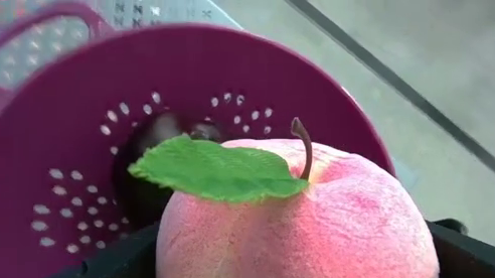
Operator: Which gripper-frame move puts the fingers right at the purple bowl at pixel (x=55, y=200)? Give it in centimeters. A rough figure will do.
Robot: Left 9 centimeters / up 1 centimeter / forward 1 centimeter.
Operator: fingertips—the pink peach distance? Give it in centimeters. A rough figure will do.
Robot: 4 centimeters.
